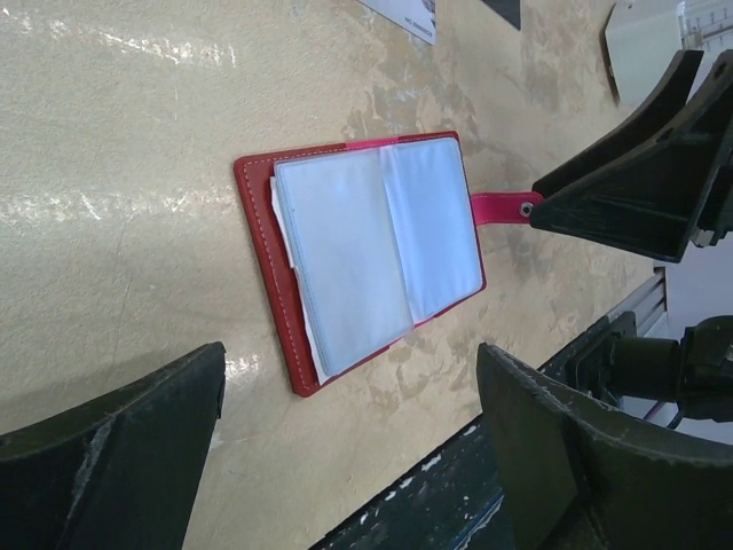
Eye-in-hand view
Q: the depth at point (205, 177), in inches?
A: 6.5 in.
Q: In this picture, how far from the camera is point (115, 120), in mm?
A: 143 mm.
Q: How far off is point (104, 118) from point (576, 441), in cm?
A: 15.9 cm.
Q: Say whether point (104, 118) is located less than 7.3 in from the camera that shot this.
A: Yes.
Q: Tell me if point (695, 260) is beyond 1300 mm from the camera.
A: No.
